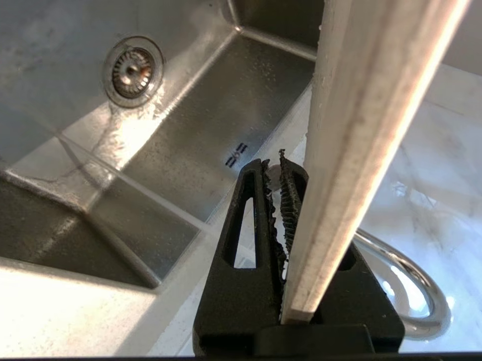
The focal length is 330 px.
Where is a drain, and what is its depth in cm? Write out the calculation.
Location: (132, 73)
Endpoints: (130, 107), (134, 36)
Span in the image = sqrt((134 - 130)^2 + (107 - 36)^2) = 71 px
Physical span ≈ 11.3 cm
Distance = focal length * physical span / span in the image = 330 * 11.3 / 71 = 52.5 cm
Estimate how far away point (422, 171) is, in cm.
58.2
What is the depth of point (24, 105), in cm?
41.4
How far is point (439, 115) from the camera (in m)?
0.619
